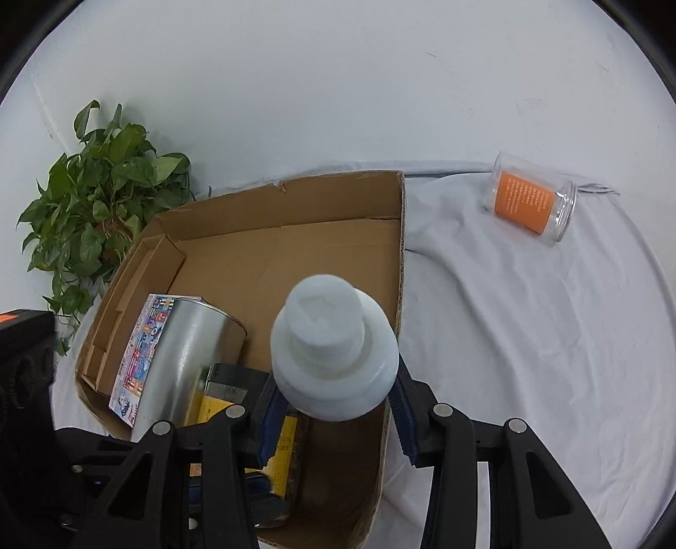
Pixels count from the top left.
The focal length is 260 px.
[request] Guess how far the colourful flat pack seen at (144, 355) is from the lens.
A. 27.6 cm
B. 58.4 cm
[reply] A. 27.6 cm
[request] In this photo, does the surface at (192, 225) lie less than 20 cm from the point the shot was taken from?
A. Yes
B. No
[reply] B. No
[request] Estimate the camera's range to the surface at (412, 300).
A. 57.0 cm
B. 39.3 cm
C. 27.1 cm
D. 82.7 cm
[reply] C. 27.1 cm
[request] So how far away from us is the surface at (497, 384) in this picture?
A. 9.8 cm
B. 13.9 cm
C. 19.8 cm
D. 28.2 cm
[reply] C. 19.8 cm
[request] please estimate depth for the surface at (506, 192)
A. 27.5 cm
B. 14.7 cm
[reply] A. 27.5 cm
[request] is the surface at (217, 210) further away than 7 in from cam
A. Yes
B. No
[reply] A. Yes
